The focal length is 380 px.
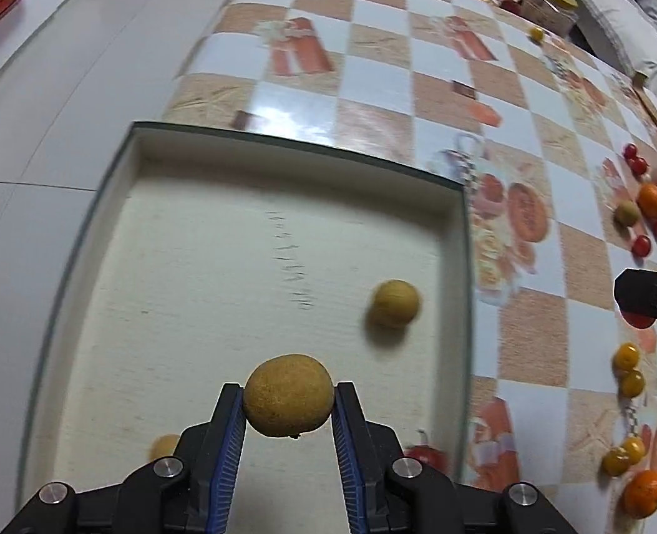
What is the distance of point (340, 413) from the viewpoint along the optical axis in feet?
0.335

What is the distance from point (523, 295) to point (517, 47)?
34.4 centimetres

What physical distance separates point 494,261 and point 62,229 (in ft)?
3.081

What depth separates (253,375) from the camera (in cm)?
11.1

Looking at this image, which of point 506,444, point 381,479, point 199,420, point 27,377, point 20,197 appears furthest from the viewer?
point 20,197

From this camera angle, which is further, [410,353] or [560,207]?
[560,207]

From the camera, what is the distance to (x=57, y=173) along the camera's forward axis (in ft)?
2.758

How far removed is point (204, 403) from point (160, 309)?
5.6 cm

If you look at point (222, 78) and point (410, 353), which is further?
point (222, 78)

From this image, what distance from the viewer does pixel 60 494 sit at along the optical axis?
0.056 metres

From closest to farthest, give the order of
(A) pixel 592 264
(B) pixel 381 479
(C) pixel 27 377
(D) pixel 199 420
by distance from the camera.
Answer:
(B) pixel 381 479 → (D) pixel 199 420 → (A) pixel 592 264 → (C) pixel 27 377

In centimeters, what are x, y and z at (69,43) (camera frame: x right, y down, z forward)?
(-97.6, -91.1, 107.1)

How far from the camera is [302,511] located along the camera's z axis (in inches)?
6.49

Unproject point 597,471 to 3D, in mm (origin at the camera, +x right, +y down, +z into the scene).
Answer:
(200, 139, 198)

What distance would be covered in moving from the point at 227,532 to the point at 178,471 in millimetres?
121

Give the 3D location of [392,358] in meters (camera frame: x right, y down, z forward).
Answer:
(0.036, 0.050, 0.206)

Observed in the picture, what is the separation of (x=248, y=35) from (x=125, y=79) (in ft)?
3.227

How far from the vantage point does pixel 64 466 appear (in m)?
0.149

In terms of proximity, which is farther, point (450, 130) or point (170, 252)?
point (450, 130)

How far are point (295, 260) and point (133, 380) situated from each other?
0.363 feet

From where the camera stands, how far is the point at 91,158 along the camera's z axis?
871 mm

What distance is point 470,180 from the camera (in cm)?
27.4

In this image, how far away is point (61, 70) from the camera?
100.4cm
